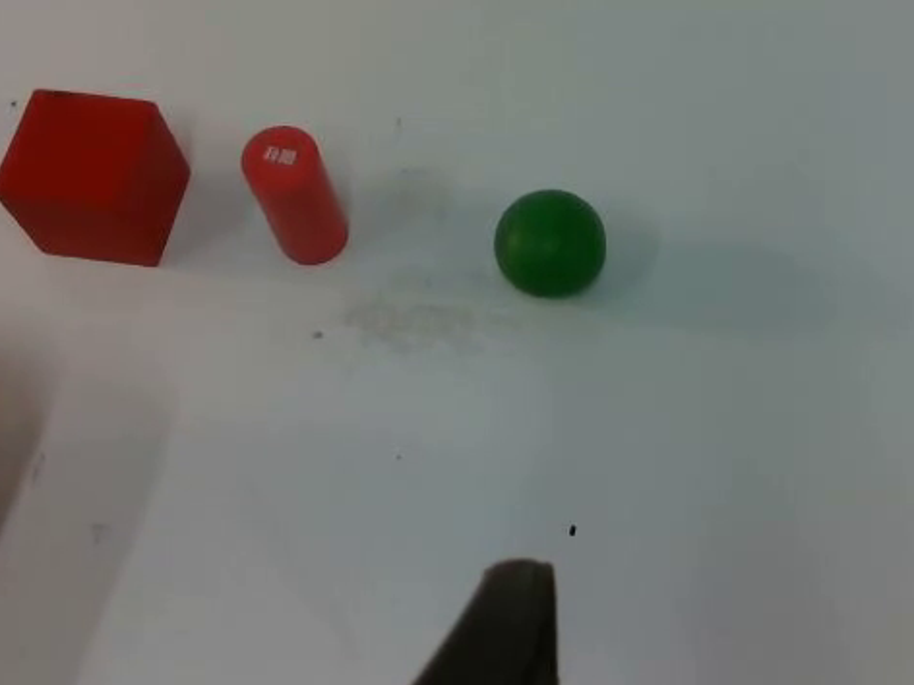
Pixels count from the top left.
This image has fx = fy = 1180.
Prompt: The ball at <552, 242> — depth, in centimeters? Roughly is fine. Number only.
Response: 46

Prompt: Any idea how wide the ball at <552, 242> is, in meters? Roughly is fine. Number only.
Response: 0.04

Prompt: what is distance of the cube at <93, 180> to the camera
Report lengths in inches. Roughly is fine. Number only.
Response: 18

